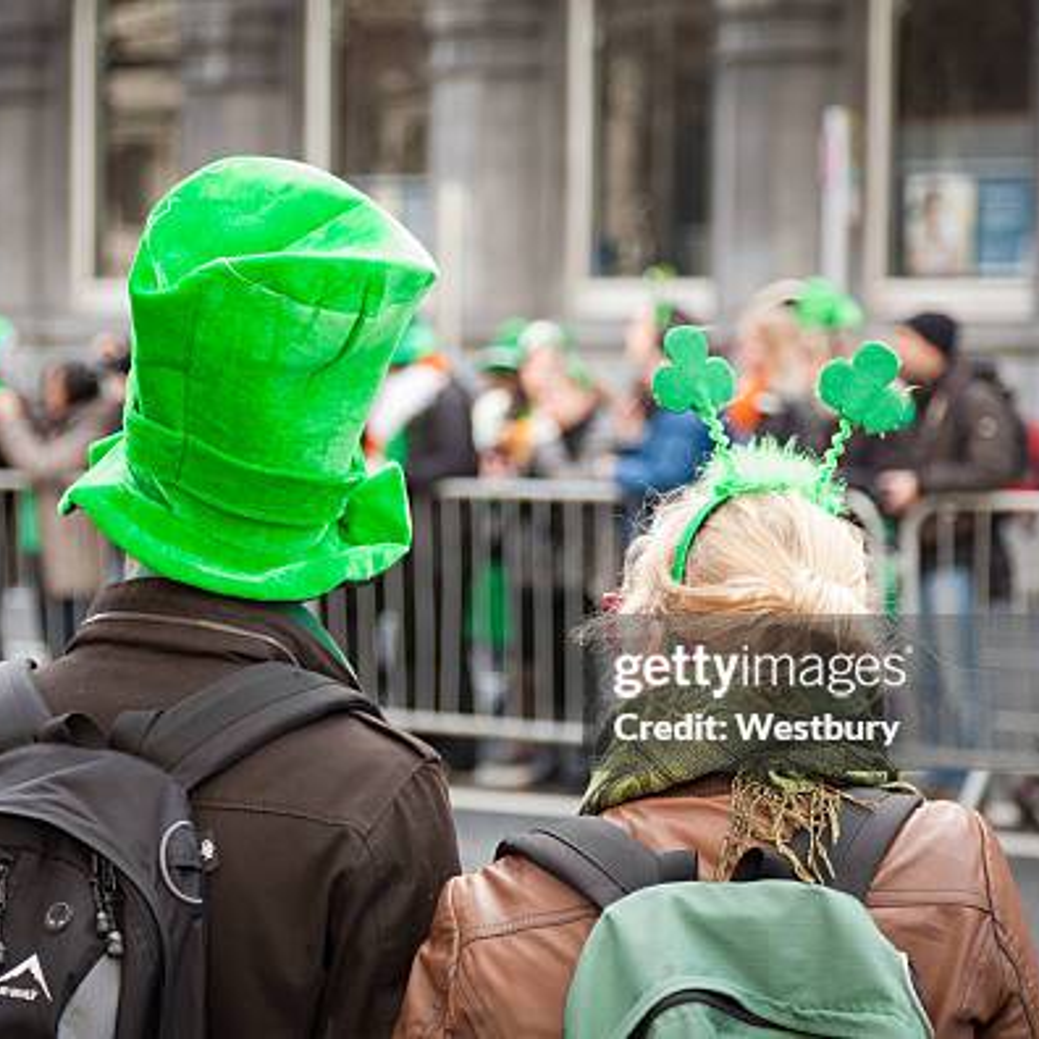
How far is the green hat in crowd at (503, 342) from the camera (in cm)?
1162.5
